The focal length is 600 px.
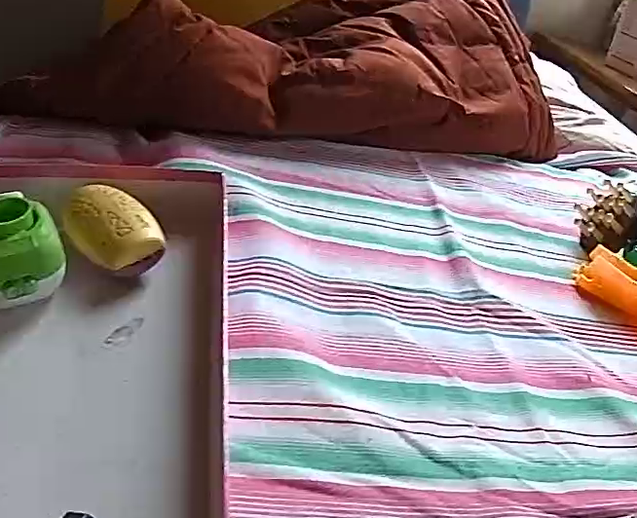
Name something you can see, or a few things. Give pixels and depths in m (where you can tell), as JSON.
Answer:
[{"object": "bed", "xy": [461, 441], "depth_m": 0.250}, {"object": "pink-edged tray", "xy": [207, 441]}]

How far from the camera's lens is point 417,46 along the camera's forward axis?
0.58m

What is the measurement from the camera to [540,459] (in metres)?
0.25

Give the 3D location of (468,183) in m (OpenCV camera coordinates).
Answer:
(0.124, -0.065, 0.487)

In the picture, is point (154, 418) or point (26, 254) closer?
point (154, 418)

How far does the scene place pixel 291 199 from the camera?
40.5cm

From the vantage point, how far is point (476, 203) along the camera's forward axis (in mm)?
462

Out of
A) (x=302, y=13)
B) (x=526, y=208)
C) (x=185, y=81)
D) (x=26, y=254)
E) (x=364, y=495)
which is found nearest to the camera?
(x=364, y=495)

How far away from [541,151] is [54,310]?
0.51m

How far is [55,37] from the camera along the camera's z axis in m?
0.88

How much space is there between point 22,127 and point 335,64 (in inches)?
10.22

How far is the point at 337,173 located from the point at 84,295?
0.23 meters

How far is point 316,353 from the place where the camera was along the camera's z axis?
27.9 centimetres

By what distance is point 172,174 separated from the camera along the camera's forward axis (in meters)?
0.34

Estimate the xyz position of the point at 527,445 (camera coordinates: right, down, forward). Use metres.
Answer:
(0.097, 0.085, 0.257)

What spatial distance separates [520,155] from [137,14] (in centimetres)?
38.7

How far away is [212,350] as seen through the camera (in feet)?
0.84

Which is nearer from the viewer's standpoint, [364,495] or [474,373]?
[364,495]
